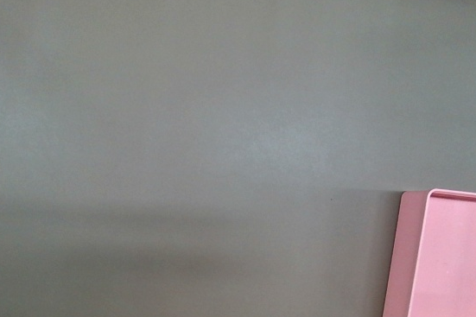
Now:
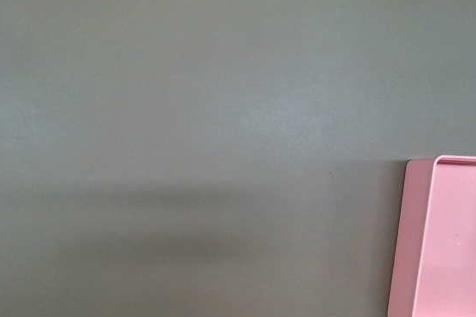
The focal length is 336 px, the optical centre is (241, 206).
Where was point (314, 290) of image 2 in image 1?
[311, 310]
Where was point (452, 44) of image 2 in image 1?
[445, 90]
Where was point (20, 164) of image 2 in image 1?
[38, 173]
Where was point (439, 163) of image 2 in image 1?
[432, 196]
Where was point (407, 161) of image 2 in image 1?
[402, 193]
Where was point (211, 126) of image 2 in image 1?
[223, 149]
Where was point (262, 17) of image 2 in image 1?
[276, 54]
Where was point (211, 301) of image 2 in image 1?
[211, 315]
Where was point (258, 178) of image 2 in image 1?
[264, 200]
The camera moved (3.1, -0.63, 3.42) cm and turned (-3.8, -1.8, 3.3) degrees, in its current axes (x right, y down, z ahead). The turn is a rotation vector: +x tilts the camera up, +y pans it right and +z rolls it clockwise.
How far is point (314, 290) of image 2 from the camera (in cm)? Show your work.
Same point in image 1: (311, 310)
Lens distortion: small
Corrected for the turn = (311, 310) rotated by (3.8, 1.8, -3.3) degrees = (326, 282)
Disparity in x = 326 - 314 = 12 px
Pixels from centre = 326 - 241 = 85 px
Depth = (focal length · move right - pixels from centre · move ahead) / disparity = (336 · 3.1 - 85 · 3.42) / 12 = (1041.6 - 290.7) / 12 = 750.9 / 12 = 62.6 cm
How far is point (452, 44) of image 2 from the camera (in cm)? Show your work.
Same point in image 1: (445, 90)
Lens distortion: small
Corrected for the turn = (445, 90) rotated by (3.8, 1.8, -3.3) degrees = (458, 49)
Disparity in x = 458 - 452 = 6 px, too small to triangulate
Depth ≈ 55.1 cm
